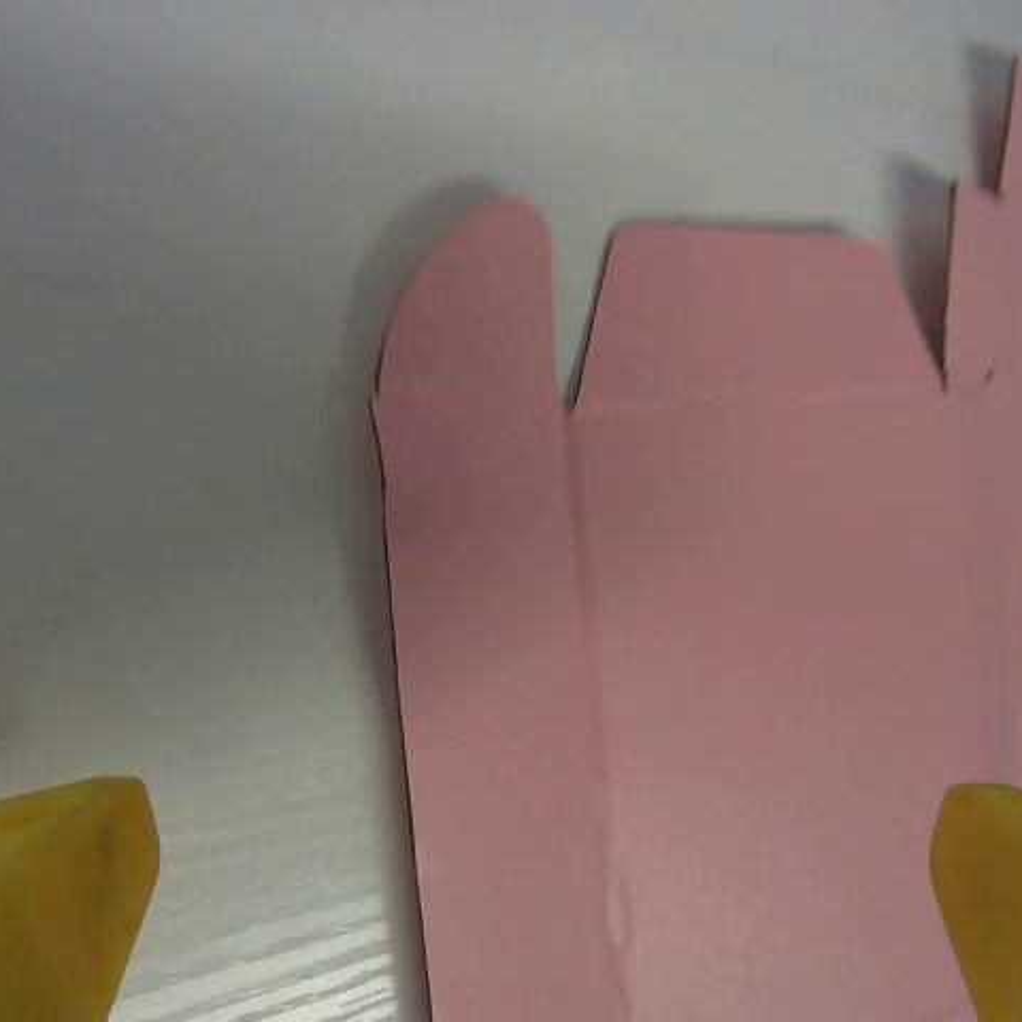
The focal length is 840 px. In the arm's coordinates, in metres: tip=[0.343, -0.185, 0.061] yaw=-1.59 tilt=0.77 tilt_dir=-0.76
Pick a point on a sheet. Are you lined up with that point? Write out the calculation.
Sheet: pixel (769, 639)
Spot straight below the gripper: (394, 753)
Offset right in the picture ≈ 0.082 m
Offset up in the picture ≈ 0.015 m
Picture right, in the arm's axes = (cos(yaw), sin(yaw)) = (cos(-1.59), sin(-1.59)) = (-0.019, -1.000)
Picture up, in the arm's axes = (-sin(yaw), cos(yaw)) = (1.000, -0.019)
Move = offset right × picture right + offset up × picture up = 0.082 × (-0.019, -1.000) + 0.015 × (1.000, -0.019) = (0.013, -0.082) m
New position = tip + move = (0.343, -0.185) + (0.013, -0.082) = (0.356, -0.267) m
Length of the move = √(0.013² + (-0.082)²) = 0.083 m
Lined up (within 0.02 m)? 0.083 ≥ 0.02, so no
